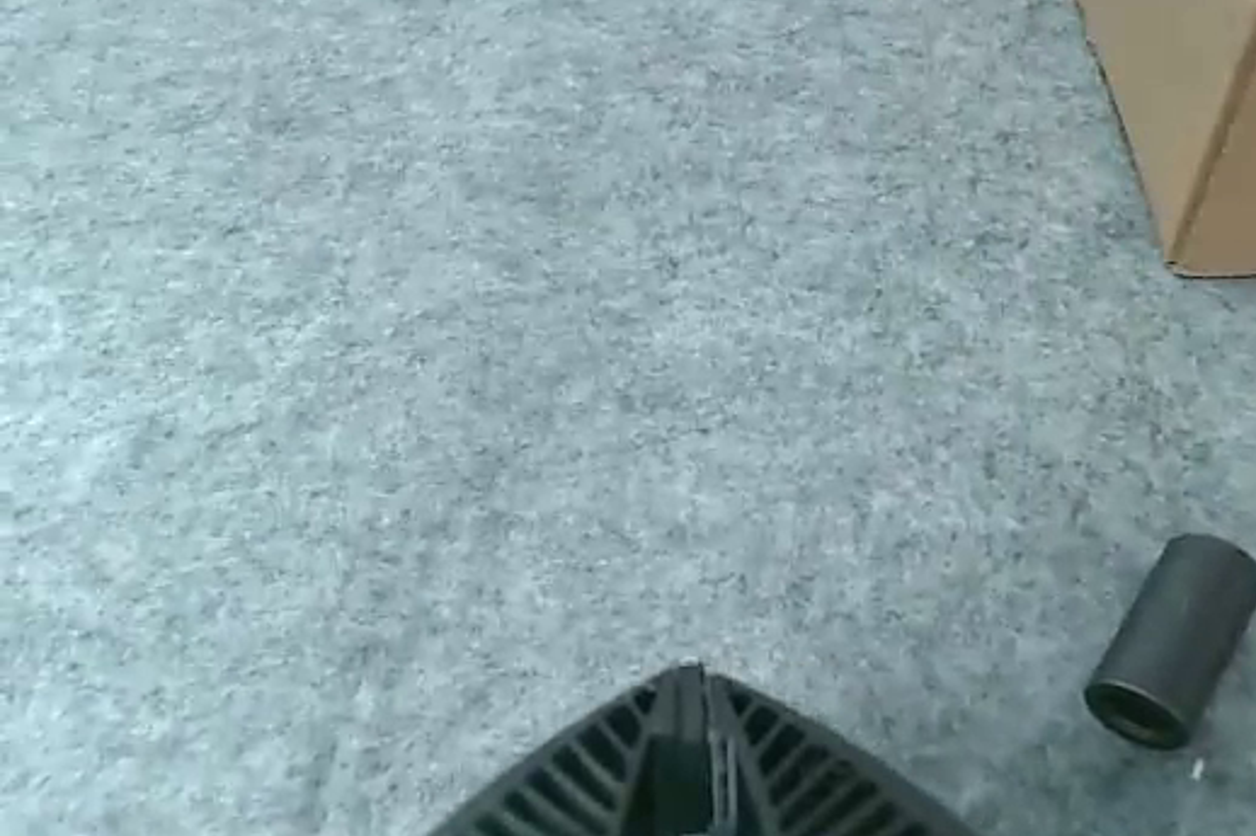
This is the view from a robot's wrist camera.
Q: Estimate the physical length of the sleeve from the picture. Measure in centimetres. Digits only.
A: 3.7
Q: Tell me how far into the scene the sleeve sits, measured from the camera. Measure in centimetres. Digits only.
A: 17.8
